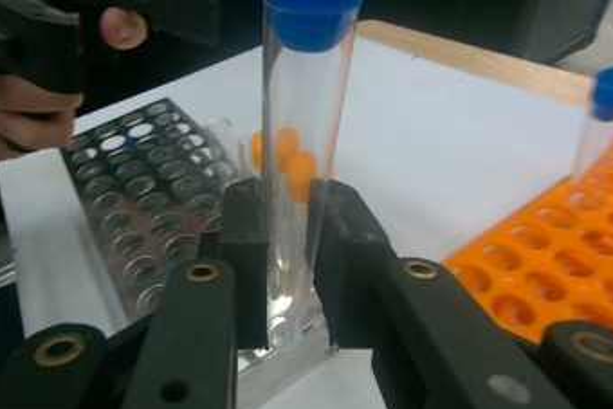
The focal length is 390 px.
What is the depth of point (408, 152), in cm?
35.4
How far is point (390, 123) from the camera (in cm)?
39.0
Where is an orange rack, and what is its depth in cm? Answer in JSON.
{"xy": [547, 269], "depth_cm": 19.2}
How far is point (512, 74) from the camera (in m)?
0.452
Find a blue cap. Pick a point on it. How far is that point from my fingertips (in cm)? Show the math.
Where the fingertips would meet: at (290, 238), depth: about 11.2 cm
Blue cap: at (311, 22), depth: about 5.3 cm
Forward = object depth - fingertip depth = 5.3 - 11.2 = -5.9 cm
Right of the fingertips: about -0.2 cm
Down from the fingertips: about -3.3 cm
Total distance = sqrt(forward^2 + right^2 + down^2) = sqrt((-5.9)^2 + (-0.2)^2 + (-3.3)^2) = 6.8 cm
